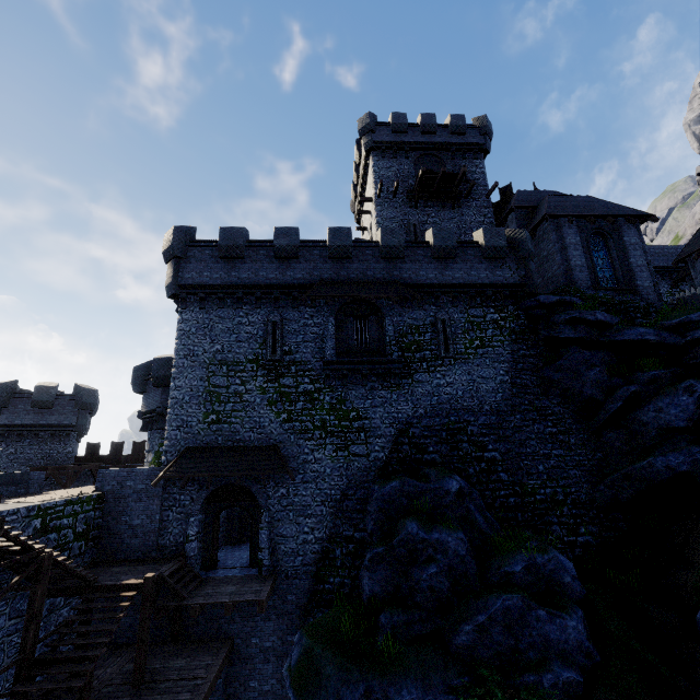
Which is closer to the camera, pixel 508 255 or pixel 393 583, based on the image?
pixel 393 583

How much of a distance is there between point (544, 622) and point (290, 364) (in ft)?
46.6

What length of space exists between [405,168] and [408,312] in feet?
53.6

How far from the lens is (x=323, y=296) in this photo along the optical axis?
18672mm

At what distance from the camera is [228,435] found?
1723 centimetres

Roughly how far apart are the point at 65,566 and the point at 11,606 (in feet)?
6.89

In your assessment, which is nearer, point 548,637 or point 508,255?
point 548,637

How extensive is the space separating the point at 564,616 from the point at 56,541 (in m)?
18.0

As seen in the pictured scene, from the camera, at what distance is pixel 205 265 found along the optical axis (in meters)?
19.3

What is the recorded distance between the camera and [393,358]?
18234 mm

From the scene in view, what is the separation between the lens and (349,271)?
64.6 ft

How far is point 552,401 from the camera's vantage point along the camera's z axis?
18203mm

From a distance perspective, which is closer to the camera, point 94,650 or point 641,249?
point 94,650

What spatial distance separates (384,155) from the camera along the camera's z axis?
29422 mm

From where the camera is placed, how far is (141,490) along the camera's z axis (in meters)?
16.2

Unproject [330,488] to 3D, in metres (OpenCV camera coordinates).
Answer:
(-0.92, 6.66, 16.84)

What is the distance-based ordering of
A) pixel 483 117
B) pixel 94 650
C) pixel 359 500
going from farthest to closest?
1. pixel 483 117
2. pixel 359 500
3. pixel 94 650

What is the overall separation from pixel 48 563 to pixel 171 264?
14158 millimetres

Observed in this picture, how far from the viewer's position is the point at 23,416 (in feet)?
90.8

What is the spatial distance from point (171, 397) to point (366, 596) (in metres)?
12.7

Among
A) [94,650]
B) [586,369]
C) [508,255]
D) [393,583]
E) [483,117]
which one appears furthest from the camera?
[483,117]

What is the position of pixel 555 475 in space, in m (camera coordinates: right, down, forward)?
(9.89, 6.04, 16.88)

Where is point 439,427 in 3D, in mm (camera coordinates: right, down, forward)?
(4485, 3880, 17609)
